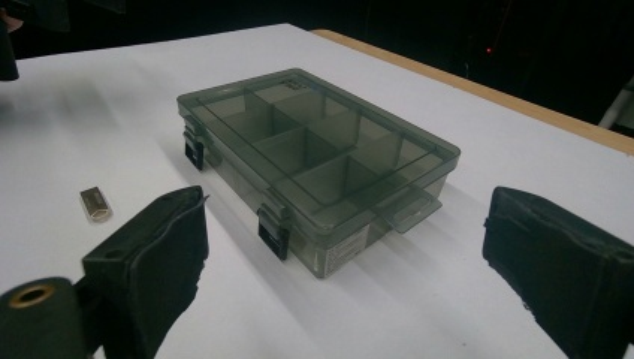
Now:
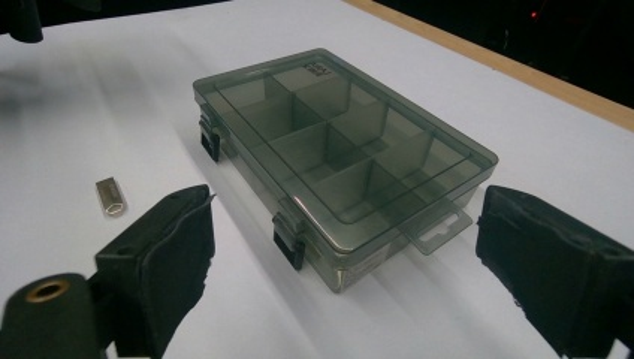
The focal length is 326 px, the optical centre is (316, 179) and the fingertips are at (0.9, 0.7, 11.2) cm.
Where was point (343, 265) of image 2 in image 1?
[325, 244]
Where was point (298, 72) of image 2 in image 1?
[276, 87]
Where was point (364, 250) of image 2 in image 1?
[344, 228]
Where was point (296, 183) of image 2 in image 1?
[280, 176]
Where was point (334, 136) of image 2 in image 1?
[312, 138]
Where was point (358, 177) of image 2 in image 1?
[336, 170]
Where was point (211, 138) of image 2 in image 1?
[195, 146]
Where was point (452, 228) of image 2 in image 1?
[423, 210]
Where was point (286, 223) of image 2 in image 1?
[270, 212]
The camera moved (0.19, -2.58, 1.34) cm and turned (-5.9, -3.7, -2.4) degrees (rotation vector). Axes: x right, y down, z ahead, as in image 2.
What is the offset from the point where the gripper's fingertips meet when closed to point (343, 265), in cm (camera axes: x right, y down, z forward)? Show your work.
In image 1: (325, 244)
Lens distortion: small
Corrected for the turn = (325, 244) rotated by (5.9, 3.7, 2.4) degrees = (344, 211)
Parallax in y = 211 - 265 = -54 px
Pixels from centre = 211 - 179 = 32 px
Depth = (focal length * move down - pixels from centre * move ahead) / parallax = (326 * (-2.58) - 32 * 1.34) / (-54) = (-841.08 - 42.88) / (-54) = -883.96 / (-54) = 16.4 cm
Right of the camera = (x - centre x) * depth / focal length = (343 - 316) * 16.4 / 326 = 1.4 cm
Down from the camera = (y - centre y) * depth / focal length = (265 - 179) * 16.4 / 326 = 4.3 cm
Offset = (right, down, depth) - fingertips = (1.4, 4.3, 16.4) - (0.9, 0.7, 11.2) = (0.5, 3.6, 5.2) cm
Is that point where the fingertips would close? no
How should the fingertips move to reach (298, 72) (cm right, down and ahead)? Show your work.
In image 1: (276, 87)
Lens distortion: small
Corrected for the turn = (276, 87) rotated by (5.9, 3.7, 2.4) degrees = (301, 49)
Parallax in y = 49 - 72 = -23 px
Pixels from centre = 49 - 179 = -130 px
Depth = (focal length * move down - pixels from centre * move ahead) / parallax = (326 * (-2.58) - (-130) * 1.34) / (-23) = (-841.08 - (-174.2)) / (-23) = -666.88 / (-23) = 29.0 cm
Right of the camera = (x - centre x) * depth / focal length = (298 - 316) * 29.0 / 326 = -1.6 cm
Down from the camera = (y - centre y) * depth / focal length = (72 - 179) * 29.0 / 326 = -9.5 cm
Offset = (right, down, depth) - fingertips = (-1.6, -9.5, 29.0) - (0.9, 0.7, 11.2) = (-2.5, -10.2, 17.8) cm
Is that point where the fingertips would close? no
